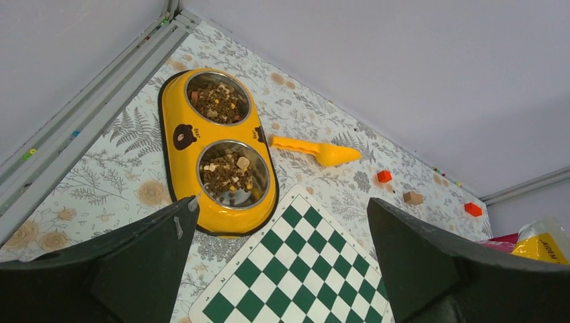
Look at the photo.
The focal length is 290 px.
Is the chessboard at <302, 276> right of the gripper or left of it?
Answer: Right, that's it.
Is the chessboard at <302, 276> beyond where the jaws end up after a 6 centimeters advance along their pointing direction? Reply YES or NO.
Answer: YES.
